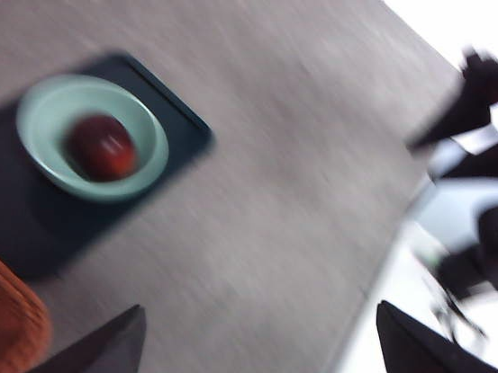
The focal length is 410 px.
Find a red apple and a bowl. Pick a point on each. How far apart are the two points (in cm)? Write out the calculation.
Red apple: at (100, 147), depth: about 37.9 cm
Bowl: at (56, 102), depth: about 39.8 cm
Difference in the image plane: about 6.8 cm
Depth difference = 39.8 - 37.9 = 1.9 cm
Total distance = sqrt(difference in the image plane^2 + depth difference^2) = sqrt(6.8^2 + 1.9^2) = 7.1 cm
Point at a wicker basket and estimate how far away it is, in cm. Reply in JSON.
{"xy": [8, 319], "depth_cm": 29.5}
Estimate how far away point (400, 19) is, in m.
0.869
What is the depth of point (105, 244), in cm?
39.8
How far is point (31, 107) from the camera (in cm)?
37.3
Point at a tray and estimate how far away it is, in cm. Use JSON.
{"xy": [34, 225], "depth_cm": 37.7}
